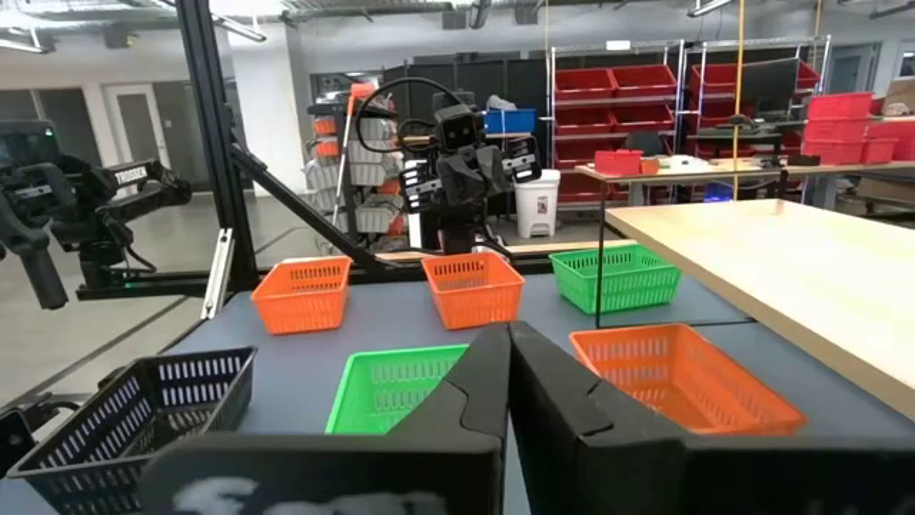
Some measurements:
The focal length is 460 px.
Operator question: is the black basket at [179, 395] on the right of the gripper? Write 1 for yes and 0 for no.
0

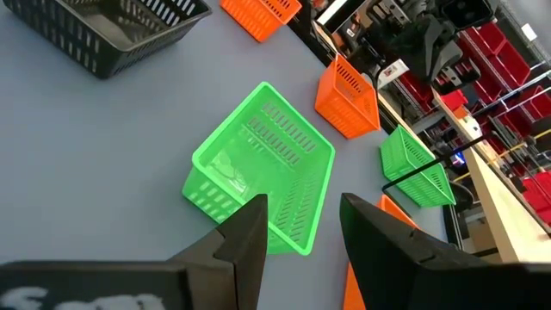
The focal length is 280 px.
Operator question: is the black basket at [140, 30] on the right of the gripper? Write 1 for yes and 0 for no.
0

